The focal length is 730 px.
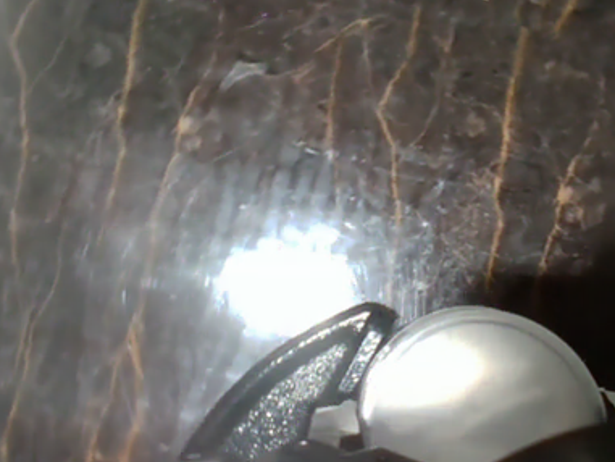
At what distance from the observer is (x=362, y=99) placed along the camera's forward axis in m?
0.28

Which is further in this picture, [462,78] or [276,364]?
[462,78]

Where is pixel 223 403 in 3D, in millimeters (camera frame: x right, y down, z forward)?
(-30, 61, 258)

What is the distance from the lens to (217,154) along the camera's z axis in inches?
11.13

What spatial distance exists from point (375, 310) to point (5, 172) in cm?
15.3

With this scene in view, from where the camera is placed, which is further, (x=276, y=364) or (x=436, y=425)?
(x=276, y=364)

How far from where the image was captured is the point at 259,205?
0.28 m

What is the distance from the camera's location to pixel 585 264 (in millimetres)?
265

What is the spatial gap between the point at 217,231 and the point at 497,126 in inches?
4.46

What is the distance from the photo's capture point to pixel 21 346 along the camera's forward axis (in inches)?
11.15

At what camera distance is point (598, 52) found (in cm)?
27.2

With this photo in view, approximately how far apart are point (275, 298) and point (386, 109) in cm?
8.3

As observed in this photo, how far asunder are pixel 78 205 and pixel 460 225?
0.479 feet

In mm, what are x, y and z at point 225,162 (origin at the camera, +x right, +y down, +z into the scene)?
(-31, -26, 282)

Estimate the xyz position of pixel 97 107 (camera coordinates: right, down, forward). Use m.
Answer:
(-0.081, -0.048, 0.289)

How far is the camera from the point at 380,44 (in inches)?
11.04

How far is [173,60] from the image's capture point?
28.8 cm

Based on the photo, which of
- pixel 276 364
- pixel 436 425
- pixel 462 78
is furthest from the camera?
pixel 462 78

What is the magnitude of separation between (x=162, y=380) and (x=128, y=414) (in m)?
0.02

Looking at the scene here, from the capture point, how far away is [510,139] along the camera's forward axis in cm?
27.2

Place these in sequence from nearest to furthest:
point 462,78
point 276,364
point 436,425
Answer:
point 436,425
point 276,364
point 462,78

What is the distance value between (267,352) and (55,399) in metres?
0.08
